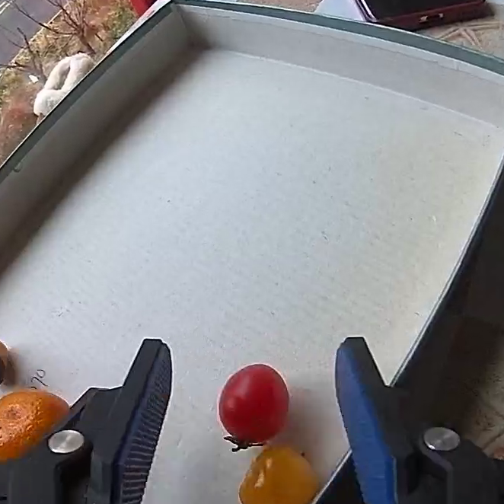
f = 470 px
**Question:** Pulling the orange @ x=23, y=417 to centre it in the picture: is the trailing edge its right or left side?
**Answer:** Left

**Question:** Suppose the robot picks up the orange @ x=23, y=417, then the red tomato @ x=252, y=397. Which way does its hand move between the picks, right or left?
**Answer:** Right

